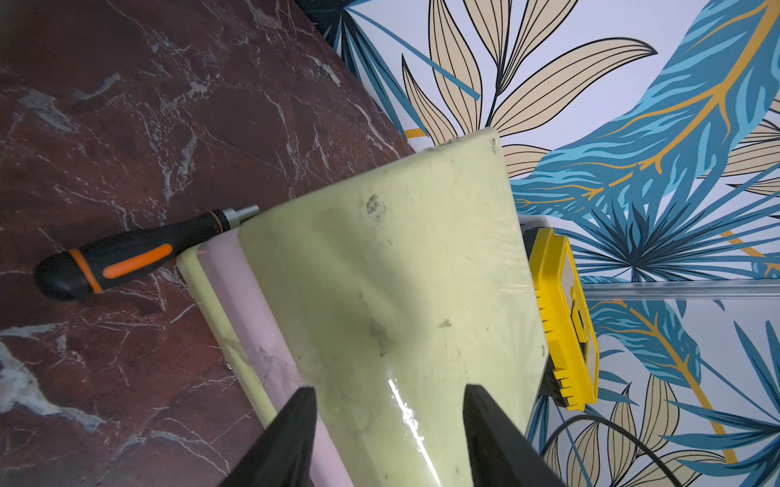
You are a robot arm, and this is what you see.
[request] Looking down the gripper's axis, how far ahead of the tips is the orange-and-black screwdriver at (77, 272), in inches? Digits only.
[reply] 3.5
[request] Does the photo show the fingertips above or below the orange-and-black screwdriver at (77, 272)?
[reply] below
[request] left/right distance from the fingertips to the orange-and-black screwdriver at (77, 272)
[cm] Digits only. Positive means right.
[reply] -20.6
